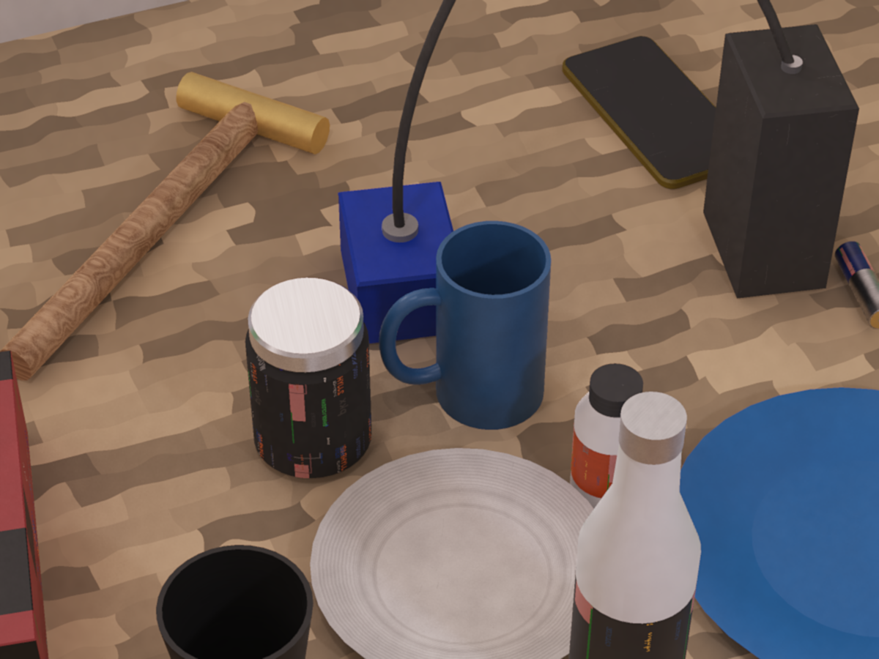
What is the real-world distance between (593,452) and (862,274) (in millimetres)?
263

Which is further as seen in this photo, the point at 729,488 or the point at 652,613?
the point at 729,488

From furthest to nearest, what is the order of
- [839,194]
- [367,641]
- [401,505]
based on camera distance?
[839,194] → [401,505] → [367,641]

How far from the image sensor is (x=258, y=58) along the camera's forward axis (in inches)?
59.26

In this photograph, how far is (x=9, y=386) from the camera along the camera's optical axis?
1167 mm

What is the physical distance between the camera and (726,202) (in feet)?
4.330

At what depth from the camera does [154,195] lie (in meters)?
1.357

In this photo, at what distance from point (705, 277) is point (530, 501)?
235 millimetres

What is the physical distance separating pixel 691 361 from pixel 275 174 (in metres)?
0.326

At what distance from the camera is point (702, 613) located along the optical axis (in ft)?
3.748

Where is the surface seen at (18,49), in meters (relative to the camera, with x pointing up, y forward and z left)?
(0.207, 1.512, 0.311)

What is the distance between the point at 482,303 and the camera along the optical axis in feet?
3.830

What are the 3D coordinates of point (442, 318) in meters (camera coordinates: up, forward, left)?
(0.006, 1.201, -0.002)

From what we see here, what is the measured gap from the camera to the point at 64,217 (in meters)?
1.379

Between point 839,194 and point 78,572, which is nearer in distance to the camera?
point 78,572

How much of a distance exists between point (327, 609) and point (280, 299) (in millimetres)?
180

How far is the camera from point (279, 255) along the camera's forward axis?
1.352m
